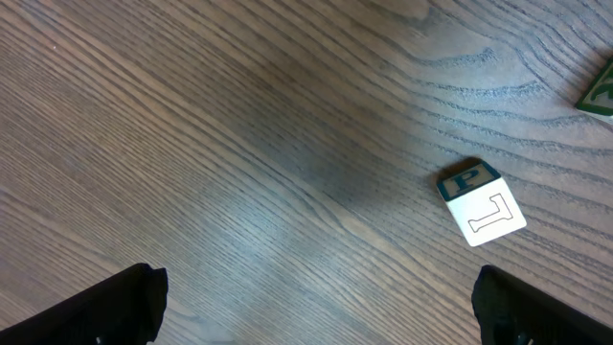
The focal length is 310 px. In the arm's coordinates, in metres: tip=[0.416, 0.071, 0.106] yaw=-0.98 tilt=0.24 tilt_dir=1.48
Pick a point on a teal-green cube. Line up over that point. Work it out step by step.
Teal-green cube: pixel (598, 94)
Spot straight below the gripper: (338, 174)
Offset right in the image ≈ 0.124 m
Offset up in the image ≈ 0.053 m
Image right, in the arm's axes = (cos(yaw), sin(yaw)) = (cos(-0.98), sin(-0.98)) = (0.557, -0.830)
Image up, in the arm's axes = (-sin(yaw), cos(yaw)) = (0.830, 0.557)
Move = offset right · image right + offset up · image up = 0.124 · (0.557, -0.830) + 0.053 · (0.830, 0.557) = (0.113, -0.073) m
Goal = tip + move = (0.416, 0.071) + (0.113, -0.073) = (0.529, -0.002) m
Length of the move = √(0.113² + (-0.073)²) = 0.135 m
Lined up before moving (within 0.02 m)? 0.135 ≥ 0.02, so no
